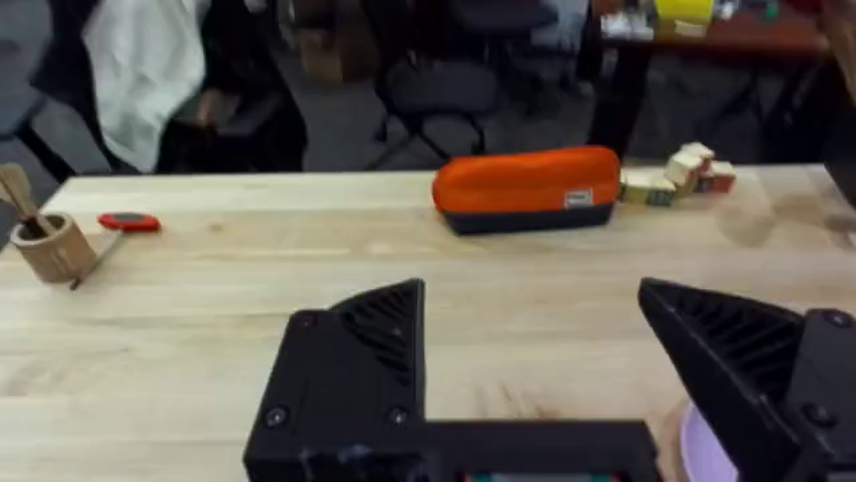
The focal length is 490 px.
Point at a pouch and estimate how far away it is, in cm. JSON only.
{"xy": [527, 188], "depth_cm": 58.3}
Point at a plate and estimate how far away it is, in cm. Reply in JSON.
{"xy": [696, 449], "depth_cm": 38.4}
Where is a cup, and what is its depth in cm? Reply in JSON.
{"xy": [55, 248], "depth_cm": 49.2}
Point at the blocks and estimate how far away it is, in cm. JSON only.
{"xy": [682, 174], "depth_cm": 60.2}
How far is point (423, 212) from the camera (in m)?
0.595
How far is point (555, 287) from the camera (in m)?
0.512
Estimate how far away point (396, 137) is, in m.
2.058
